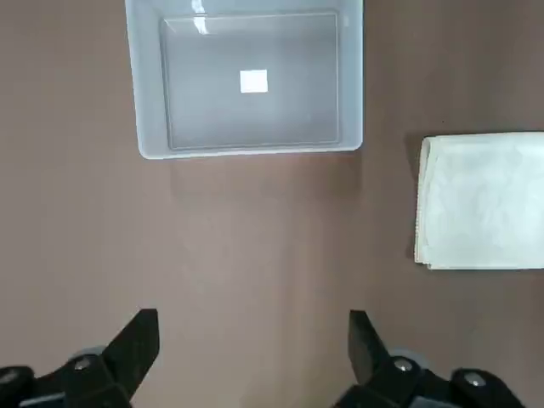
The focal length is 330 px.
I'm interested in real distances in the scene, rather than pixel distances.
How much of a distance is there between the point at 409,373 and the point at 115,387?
0.257 feet

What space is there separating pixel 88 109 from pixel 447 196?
2.093 feet

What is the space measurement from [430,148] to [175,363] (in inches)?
24.10

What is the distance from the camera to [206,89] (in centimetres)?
56.0

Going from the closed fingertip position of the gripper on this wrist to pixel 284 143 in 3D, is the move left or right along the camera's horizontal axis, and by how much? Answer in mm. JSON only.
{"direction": "right", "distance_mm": 27}

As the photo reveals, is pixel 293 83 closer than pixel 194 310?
Yes

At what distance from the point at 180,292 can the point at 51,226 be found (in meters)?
0.263

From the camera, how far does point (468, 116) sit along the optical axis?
1.846 feet

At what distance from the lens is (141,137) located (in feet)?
1.600

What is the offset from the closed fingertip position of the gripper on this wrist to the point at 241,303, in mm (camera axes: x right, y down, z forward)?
(-51, 125, 458)

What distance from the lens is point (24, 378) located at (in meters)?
0.093

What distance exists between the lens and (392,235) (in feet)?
1.952

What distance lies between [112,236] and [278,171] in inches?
12.73

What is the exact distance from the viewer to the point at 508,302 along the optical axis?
612 millimetres

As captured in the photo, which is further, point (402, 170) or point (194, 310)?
point (194, 310)

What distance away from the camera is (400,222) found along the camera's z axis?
591mm

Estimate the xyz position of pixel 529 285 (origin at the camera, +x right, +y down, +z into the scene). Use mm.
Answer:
(477, 142, 608)

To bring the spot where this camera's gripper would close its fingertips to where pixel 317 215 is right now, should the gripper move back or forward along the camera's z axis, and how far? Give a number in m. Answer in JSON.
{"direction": "forward", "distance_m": 0.433}

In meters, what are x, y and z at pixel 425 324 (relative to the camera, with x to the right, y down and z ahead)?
(0.287, 0.219, 0.620)

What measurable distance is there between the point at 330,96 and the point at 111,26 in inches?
15.03

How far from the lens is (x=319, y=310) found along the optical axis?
0.616 m

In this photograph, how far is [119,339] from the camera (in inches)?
4.48

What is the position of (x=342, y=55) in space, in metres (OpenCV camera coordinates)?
(0.113, -0.253, 0.542)

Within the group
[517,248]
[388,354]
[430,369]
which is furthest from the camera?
[430,369]

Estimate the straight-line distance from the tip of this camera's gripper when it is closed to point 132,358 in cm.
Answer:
5.8

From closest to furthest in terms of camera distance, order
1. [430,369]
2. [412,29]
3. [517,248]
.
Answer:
[412,29], [517,248], [430,369]

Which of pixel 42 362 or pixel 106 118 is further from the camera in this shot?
pixel 42 362
